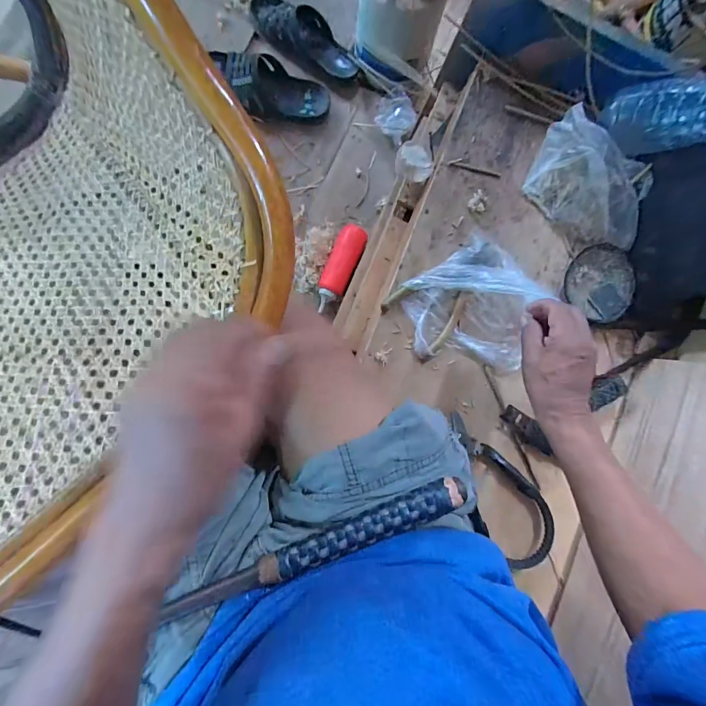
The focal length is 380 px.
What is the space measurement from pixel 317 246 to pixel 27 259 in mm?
457

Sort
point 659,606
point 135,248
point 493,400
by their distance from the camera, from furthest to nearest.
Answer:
1. point 493,400
2. point 135,248
3. point 659,606

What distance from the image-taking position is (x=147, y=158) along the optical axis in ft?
1.122

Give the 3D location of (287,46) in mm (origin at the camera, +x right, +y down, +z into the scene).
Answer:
(-127, -599, 735)

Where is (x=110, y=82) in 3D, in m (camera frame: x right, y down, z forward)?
(-0.212, -0.237, 0.329)

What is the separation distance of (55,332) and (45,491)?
0.449 feet

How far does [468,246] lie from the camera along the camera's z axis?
0.484 m

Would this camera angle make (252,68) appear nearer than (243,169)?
No

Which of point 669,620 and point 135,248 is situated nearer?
point 669,620

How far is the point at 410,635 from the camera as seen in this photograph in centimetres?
24.8

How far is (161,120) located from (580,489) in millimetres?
486

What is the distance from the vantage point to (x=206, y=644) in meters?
0.290

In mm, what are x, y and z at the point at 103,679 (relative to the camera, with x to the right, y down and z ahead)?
(-126, 165, 190)

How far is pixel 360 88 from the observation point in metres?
0.776

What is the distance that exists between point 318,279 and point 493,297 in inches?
14.12

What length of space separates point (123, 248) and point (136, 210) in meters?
0.038

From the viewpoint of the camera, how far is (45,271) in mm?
356

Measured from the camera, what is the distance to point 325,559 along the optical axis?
1.020 feet

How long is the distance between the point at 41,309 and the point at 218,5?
0.782 m

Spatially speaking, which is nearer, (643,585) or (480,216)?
(643,585)

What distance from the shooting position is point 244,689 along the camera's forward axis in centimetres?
24.7

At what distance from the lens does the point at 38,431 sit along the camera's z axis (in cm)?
31.6

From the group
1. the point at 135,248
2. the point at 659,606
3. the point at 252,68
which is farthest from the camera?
the point at 252,68
